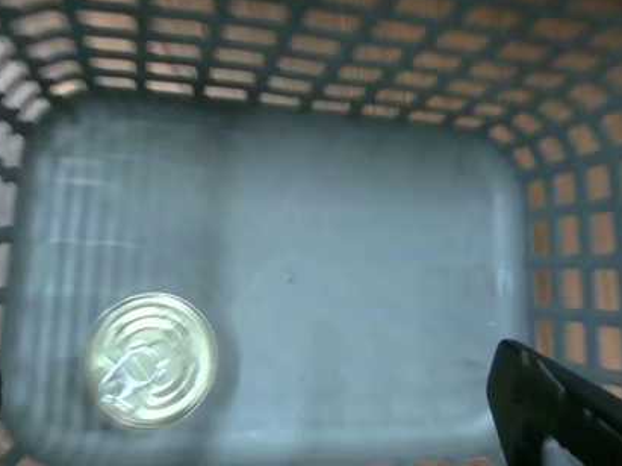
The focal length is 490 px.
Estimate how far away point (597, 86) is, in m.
0.282
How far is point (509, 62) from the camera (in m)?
0.280
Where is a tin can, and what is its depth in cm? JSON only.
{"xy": [150, 351], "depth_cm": 31.7}
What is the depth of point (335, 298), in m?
0.348
